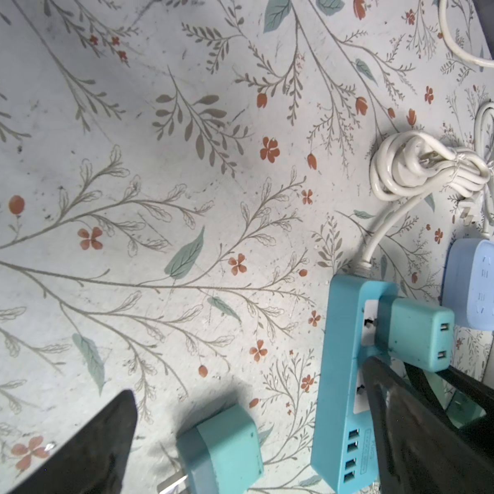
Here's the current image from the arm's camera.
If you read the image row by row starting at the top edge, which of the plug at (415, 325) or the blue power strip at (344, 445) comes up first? The plug
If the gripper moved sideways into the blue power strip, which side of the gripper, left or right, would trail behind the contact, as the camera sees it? Left
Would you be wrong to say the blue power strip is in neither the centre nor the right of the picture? Yes
